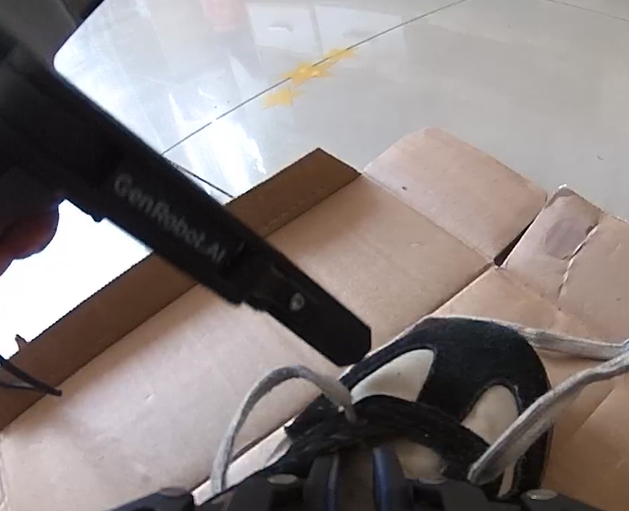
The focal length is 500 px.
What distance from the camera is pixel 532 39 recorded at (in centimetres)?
53.0

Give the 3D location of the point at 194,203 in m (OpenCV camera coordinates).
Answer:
(-0.027, -0.012, 0.111)

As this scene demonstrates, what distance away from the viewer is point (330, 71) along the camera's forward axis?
1.775ft

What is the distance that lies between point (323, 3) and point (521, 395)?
0.762m

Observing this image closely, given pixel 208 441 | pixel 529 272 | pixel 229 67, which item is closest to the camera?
pixel 208 441

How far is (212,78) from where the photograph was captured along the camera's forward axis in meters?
0.607

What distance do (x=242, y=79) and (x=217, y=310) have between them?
0.366m

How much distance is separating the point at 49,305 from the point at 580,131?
45.7 centimetres

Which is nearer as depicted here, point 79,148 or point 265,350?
point 79,148

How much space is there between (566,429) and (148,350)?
0.794ft

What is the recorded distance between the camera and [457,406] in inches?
6.53

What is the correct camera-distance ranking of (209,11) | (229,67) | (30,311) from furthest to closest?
(209,11)
(229,67)
(30,311)

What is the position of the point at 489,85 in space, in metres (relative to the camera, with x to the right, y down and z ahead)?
(0.165, -0.172, 0.454)

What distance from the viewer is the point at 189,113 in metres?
0.542

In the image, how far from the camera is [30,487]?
0.801ft

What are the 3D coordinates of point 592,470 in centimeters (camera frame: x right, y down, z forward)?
(12.4, 9.3, 18.5)

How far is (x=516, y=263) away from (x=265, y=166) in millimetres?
229

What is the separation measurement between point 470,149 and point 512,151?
5.4 centimetres

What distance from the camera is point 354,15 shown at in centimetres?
68.3

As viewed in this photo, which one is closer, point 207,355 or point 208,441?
point 208,441

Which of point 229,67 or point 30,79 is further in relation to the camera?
point 229,67

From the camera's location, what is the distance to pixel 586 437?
0.197 meters

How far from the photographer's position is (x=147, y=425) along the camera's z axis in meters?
0.258
